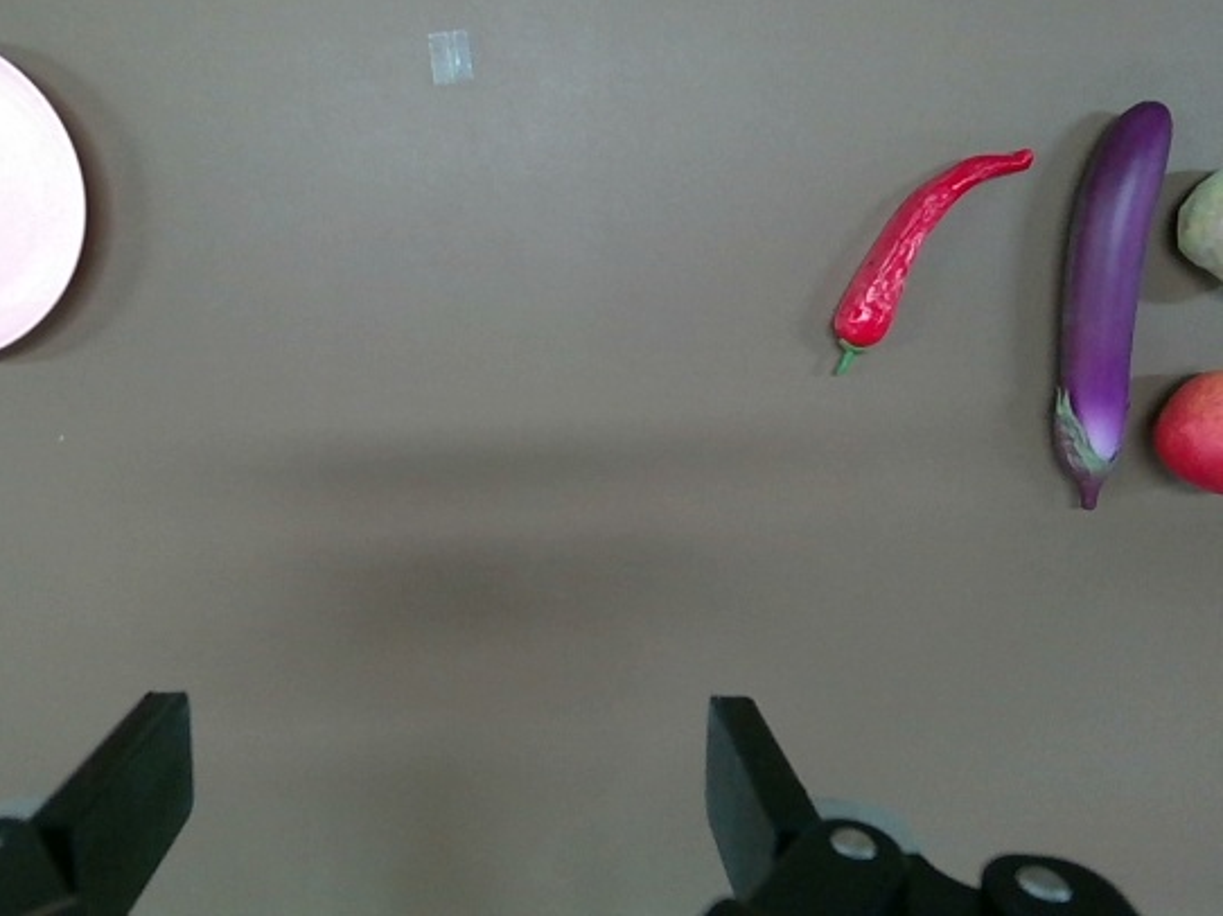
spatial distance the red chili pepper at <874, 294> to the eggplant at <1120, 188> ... 14.9cm.
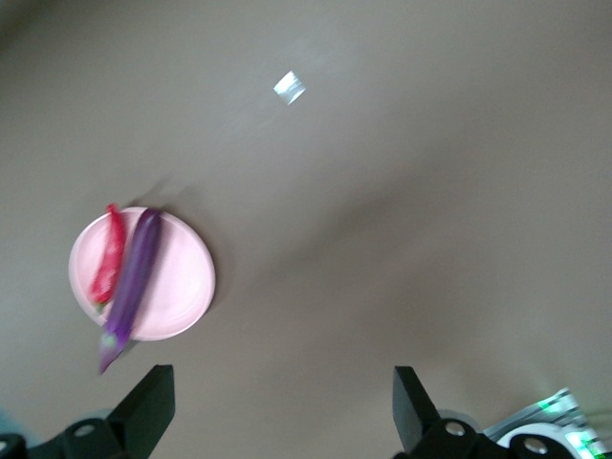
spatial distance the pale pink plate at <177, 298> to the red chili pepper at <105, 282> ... 10.0cm.
